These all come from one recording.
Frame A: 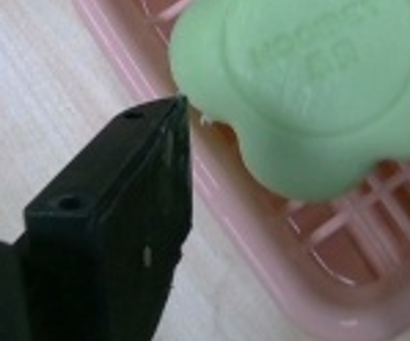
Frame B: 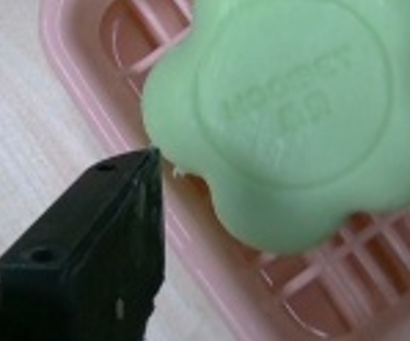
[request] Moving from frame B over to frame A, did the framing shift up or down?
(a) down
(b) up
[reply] (a) down
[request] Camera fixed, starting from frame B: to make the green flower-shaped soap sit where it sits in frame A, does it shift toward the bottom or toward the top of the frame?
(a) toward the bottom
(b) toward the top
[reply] (b) toward the top
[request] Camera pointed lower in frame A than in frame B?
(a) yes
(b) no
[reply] (a) yes
